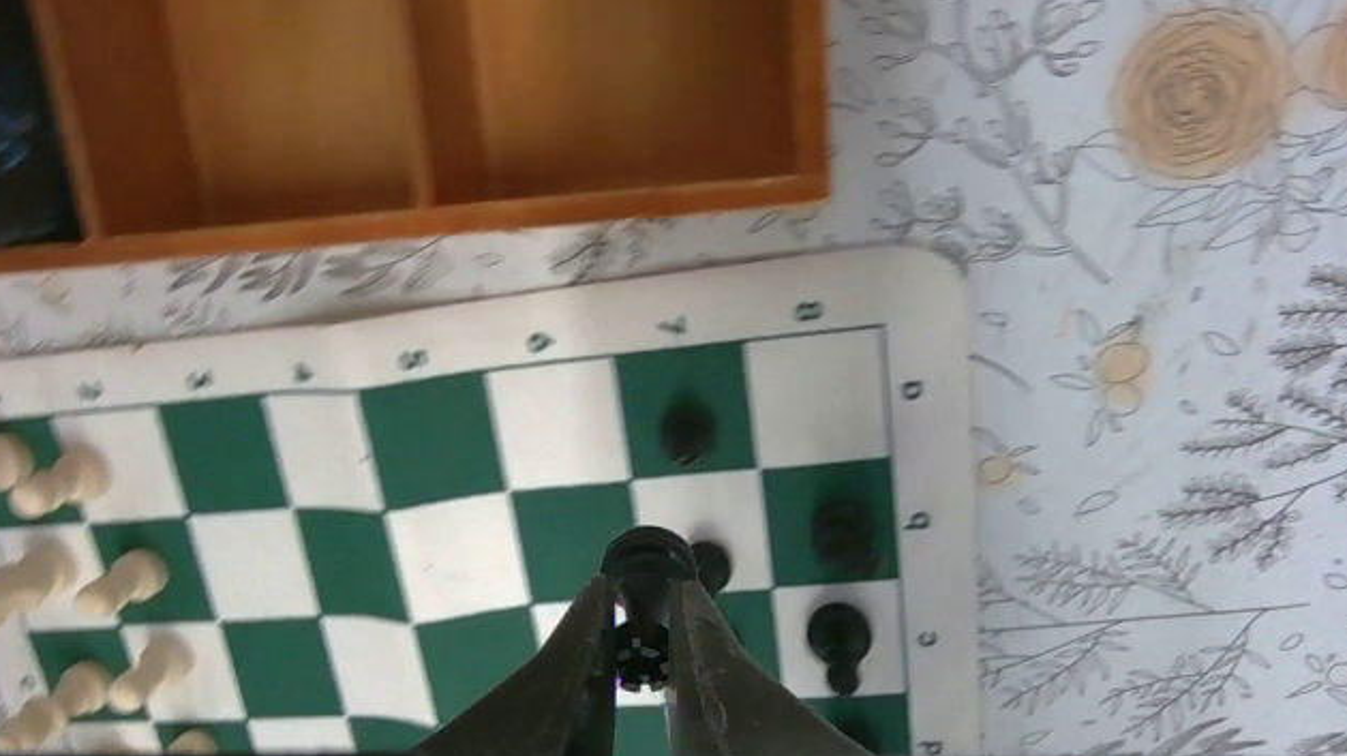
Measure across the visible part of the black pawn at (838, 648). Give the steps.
Real size ~ 2.7 cm
Edge pixels: (838, 602), (838, 694)
Apparent size = 694 - 602 = 92 px
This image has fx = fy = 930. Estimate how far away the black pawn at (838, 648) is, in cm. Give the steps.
Distance from the camera = focal length * real size / apparent size = 930 * 2.7 / 92 = 27.3 cm
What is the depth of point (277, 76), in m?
0.246
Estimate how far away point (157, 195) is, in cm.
24.0
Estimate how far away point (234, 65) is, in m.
0.247
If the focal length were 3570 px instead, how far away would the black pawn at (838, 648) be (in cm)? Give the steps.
Distance from the camera = focal length * real size / apparent size = 3570 * 2.7 / 92 = 104.8 cm
